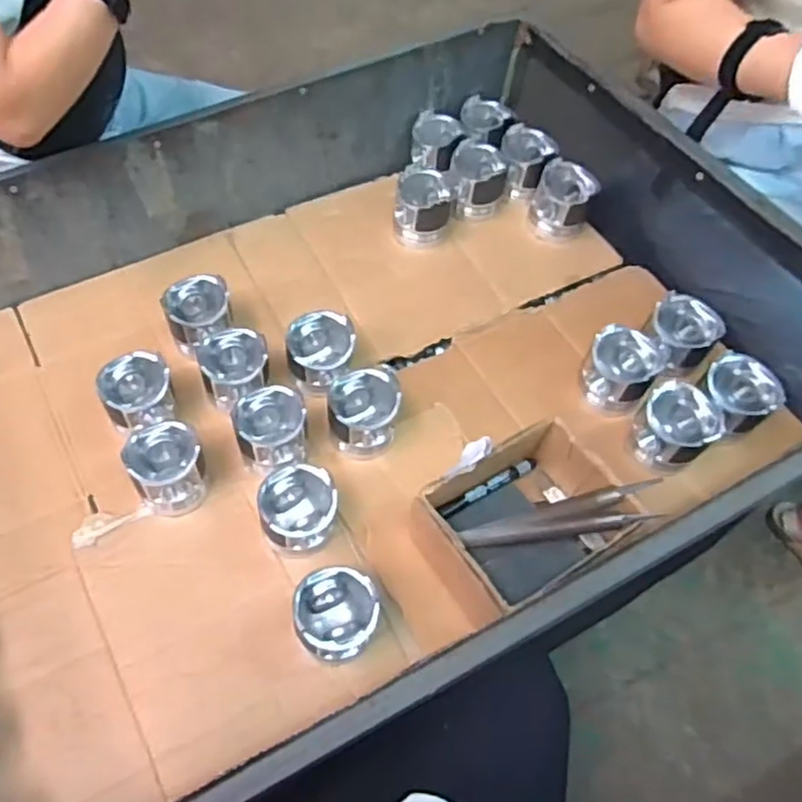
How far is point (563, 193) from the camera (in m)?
0.95
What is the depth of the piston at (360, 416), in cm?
80.7
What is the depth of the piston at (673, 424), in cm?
80.4
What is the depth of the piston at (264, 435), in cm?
79.6
